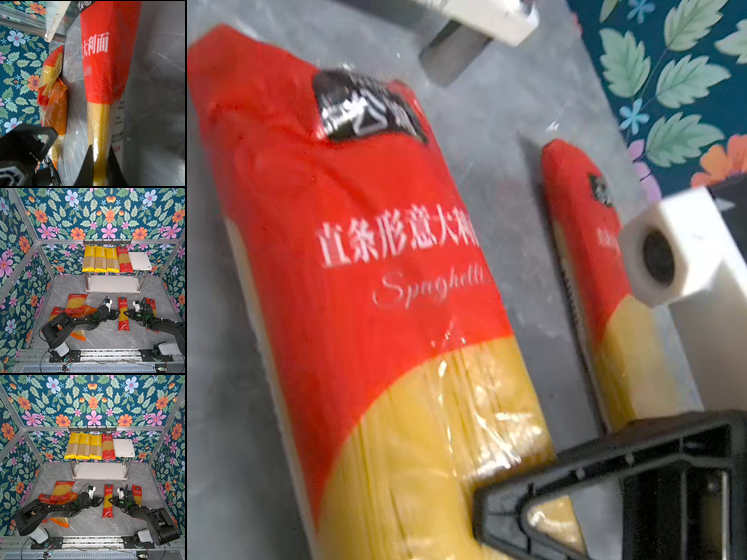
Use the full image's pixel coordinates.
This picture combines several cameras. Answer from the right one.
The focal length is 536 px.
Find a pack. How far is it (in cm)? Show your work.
Position in the image: (390, 334)
Endpoints: (289, 456), (535, 392)
Size in pixels = √((535 - 289)² + (456 - 392)²) = 254 px
Real size ≈ 7.7 cm
Distance = focal length × real size / size in pixels = 536 × 7.7 / 254 = 16.2 cm
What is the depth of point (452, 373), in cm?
16.0
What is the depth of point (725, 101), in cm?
54.6
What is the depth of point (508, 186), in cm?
35.4
